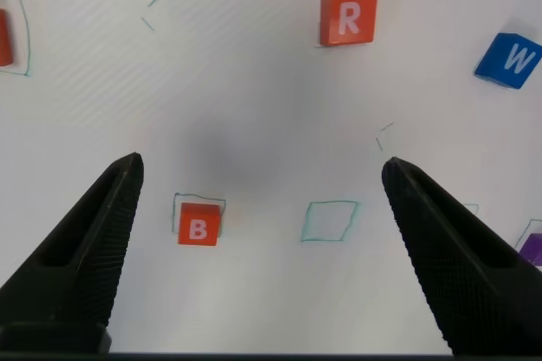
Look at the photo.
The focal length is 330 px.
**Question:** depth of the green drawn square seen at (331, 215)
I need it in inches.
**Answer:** 10.9 in

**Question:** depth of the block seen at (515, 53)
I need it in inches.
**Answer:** 8.5 in

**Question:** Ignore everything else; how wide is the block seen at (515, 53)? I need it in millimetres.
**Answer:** 32 mm

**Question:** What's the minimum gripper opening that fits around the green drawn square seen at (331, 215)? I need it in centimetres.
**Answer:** 4.4 cm

